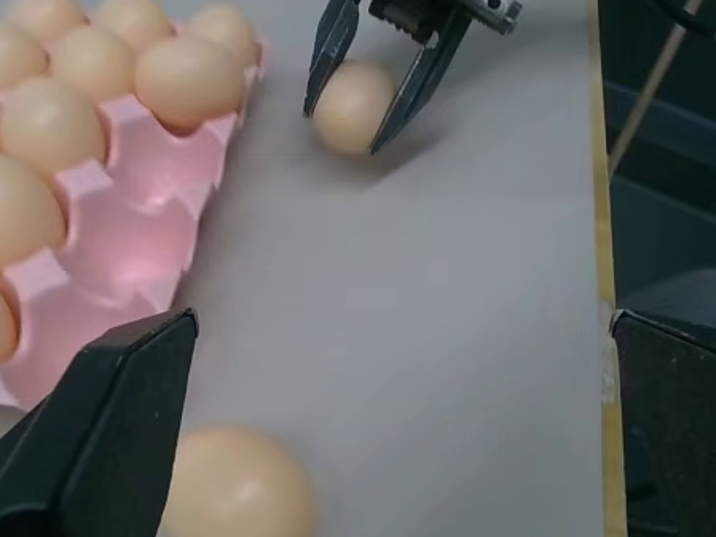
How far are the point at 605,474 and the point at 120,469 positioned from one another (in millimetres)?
182

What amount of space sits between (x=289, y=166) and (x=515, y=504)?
182mm

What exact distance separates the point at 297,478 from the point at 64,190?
138 mm

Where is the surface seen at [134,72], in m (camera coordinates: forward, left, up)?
(0.265, 0.094, 0.083)

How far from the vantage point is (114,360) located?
0.241 feet

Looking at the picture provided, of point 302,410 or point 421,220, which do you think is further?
point 421,220

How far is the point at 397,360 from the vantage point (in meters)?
0.231

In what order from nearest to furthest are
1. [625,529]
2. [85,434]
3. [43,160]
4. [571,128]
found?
[85,434] < [625,529] < [43,160] < [571,128]

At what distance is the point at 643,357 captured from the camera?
3.67 inches

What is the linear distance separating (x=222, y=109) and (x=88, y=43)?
0.214ft

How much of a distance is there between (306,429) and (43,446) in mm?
152

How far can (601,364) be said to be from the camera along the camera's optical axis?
0.238 meters

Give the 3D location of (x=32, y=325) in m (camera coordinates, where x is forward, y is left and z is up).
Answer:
(0.199, 0.106, -0.019)

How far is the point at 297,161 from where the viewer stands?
0.304 m

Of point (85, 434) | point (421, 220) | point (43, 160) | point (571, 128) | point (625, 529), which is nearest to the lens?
point (85, 434)

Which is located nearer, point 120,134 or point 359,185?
point 120,134

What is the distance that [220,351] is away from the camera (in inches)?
8.99

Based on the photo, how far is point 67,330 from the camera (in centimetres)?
20.7

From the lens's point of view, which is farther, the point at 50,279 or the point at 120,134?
the point at 120,134

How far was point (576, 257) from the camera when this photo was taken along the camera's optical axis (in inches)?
10.91

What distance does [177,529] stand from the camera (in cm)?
16.1

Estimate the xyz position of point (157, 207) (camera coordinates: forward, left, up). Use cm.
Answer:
(23.9, 7.7, 2.3)

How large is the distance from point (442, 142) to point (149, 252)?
16.0 centimetres
